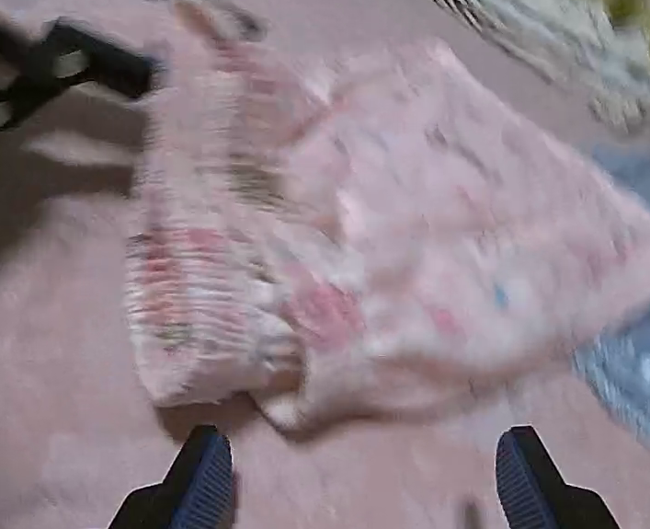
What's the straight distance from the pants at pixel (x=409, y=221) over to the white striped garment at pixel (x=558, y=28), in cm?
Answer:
53.3 centimeters
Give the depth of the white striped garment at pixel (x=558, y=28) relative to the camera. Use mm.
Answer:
611 millimeters
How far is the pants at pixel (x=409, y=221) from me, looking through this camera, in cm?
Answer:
22.9 centimeters
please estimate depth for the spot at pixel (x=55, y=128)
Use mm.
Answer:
218 millimeters
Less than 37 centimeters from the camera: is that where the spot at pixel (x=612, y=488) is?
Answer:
yep
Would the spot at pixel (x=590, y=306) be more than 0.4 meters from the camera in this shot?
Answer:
nope
